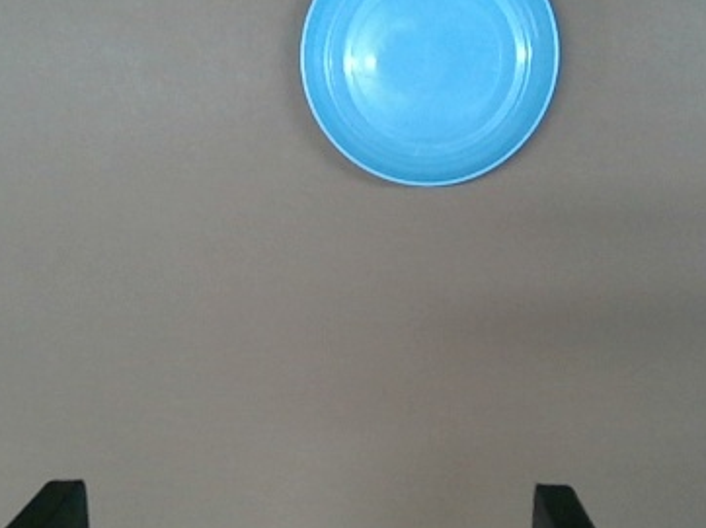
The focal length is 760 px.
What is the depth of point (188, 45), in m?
0.615
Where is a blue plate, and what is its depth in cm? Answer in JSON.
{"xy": [431, 34], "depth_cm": 60.0}
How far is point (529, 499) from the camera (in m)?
0.667
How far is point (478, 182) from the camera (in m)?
0.623
